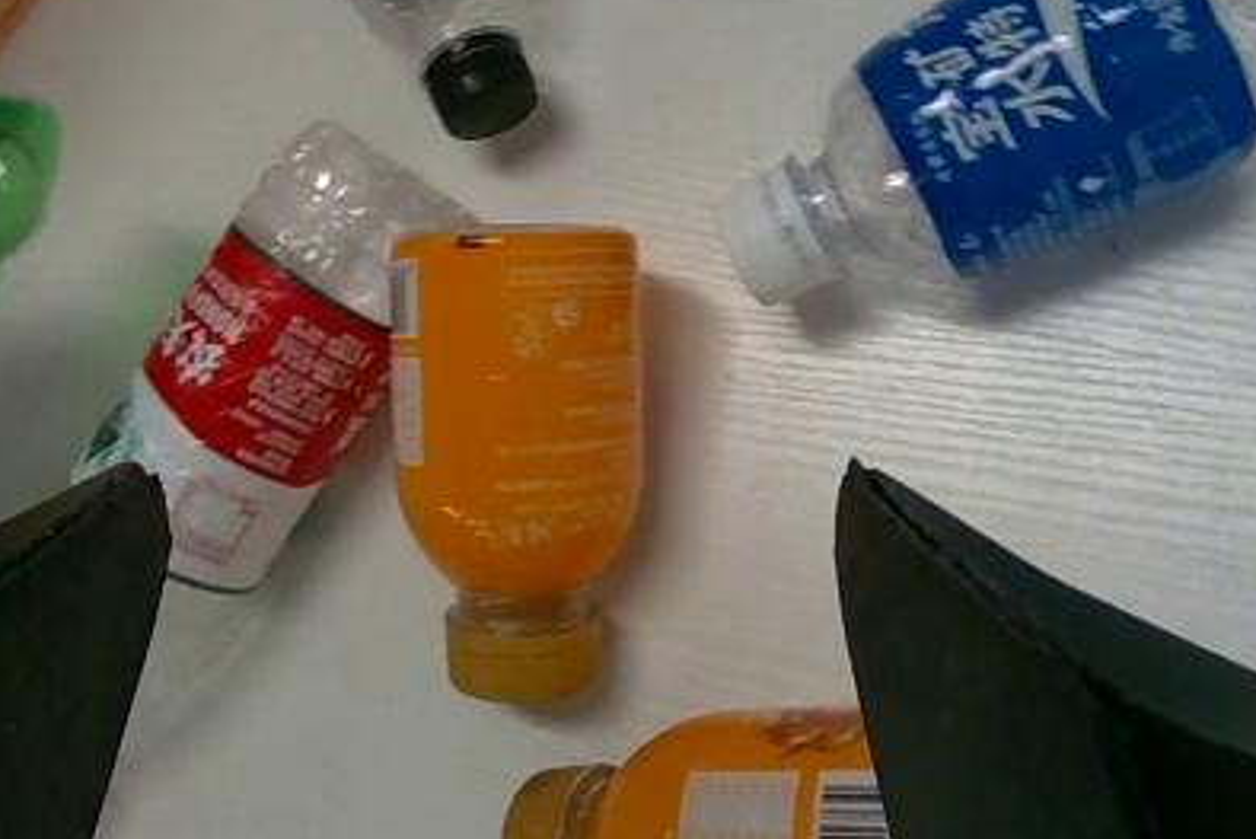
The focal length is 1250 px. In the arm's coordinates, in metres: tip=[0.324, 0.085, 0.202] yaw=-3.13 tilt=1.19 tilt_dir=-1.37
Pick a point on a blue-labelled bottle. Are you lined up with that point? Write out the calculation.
Blue-labelled bottle: at (1066, 100)
Going straight down, the gripper lands at: (833, 596)
Offset right in the image ≈ 0.067 m
Offset up in the image ≈ 0.095 m
Image right, in the arm's axes = (cos(yaw), sin(yaw)) = (cos(-3.13), sin(-3.13)) = (-1.000, -0.012)
Image up, in the arm's axes = (-sin(yaw), cos(yaw)) = (0.012, -1.000)
Move = offset right × image right + offset up × image up = 0.067 × (-1.000, -0.012) + 0.095 × (0.012, -1.000) = (-0.066, -0.096) m
Goal = tip + move = (0.324, 0.085) + (-0.066, -0.096) = (0.258, -0.011) m
Distance to move = √((-0.066)² + (-0.096)²) = 0.116 m
Lined up (within 0.02 m)? 0.116 ≥ 0.02, so no
